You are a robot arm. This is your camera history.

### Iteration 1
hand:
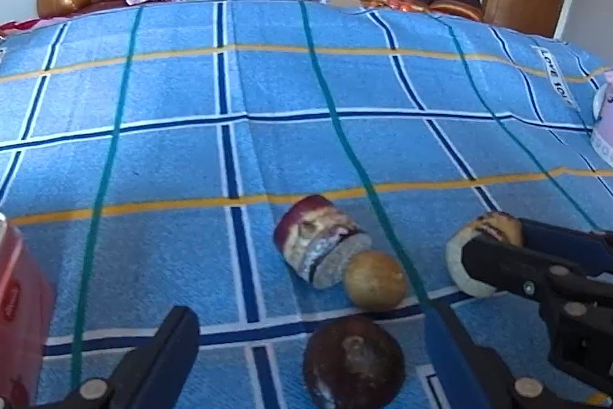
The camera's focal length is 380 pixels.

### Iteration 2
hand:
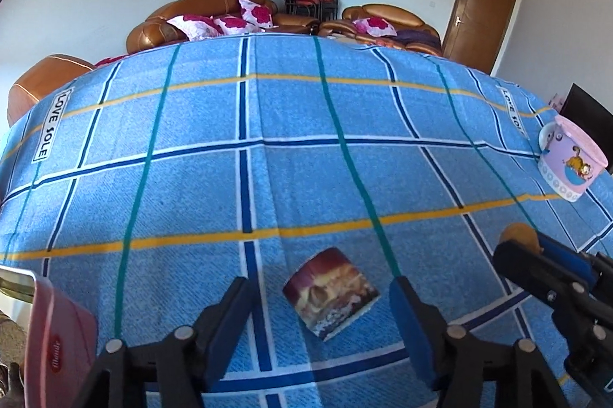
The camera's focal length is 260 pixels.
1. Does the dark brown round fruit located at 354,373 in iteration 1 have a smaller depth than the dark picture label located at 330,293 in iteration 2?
Nope.
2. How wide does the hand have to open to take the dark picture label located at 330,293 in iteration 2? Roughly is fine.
Around 3 cm.
